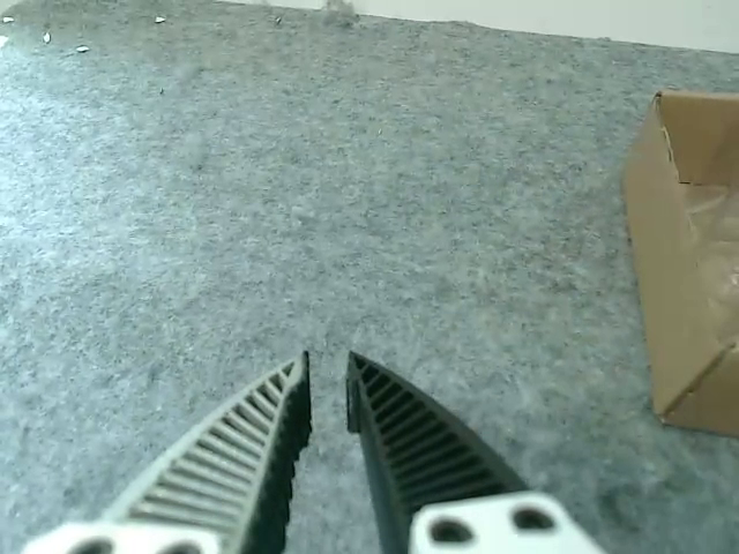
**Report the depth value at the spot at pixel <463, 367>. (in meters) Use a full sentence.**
The distance from the camera to the spot at pixel <463, 367> is 0.217 m.

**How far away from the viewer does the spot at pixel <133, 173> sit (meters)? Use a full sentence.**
In this image, the depth of the spot at pixel <133, 173> is roughly 0.289 m.

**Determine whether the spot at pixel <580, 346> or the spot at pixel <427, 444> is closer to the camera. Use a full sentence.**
Of the spot at pixel <580, 346> and the spot at pixel <427, 444>, the one in front from the camera's view is the spot at pixel <427, 444>.

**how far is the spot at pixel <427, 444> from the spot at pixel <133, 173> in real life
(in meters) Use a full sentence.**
The real-world distance between the spot at pixel <133, 173> and the spot at pixel <427, 444> is approximately 0.253 m.

